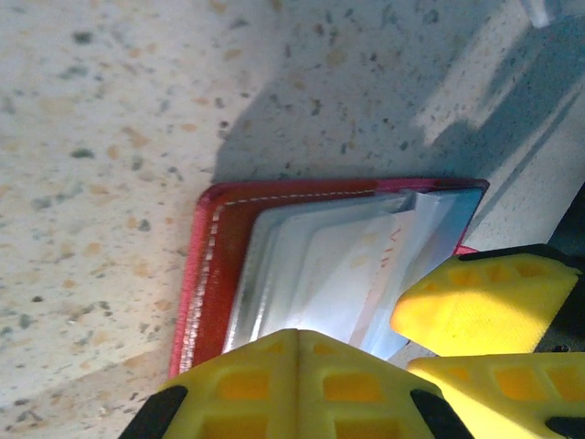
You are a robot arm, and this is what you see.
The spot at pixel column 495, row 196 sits 218 millimeters from the camera.
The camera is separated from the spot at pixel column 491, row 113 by 152 millimeters.
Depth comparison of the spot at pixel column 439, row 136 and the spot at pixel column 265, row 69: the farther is the spot at pixel column 439, row 136.
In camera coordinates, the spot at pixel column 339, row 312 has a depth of 124 millimeters.
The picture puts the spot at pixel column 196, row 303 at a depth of 77 millimeters.
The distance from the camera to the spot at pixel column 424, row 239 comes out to 145 millimeters.
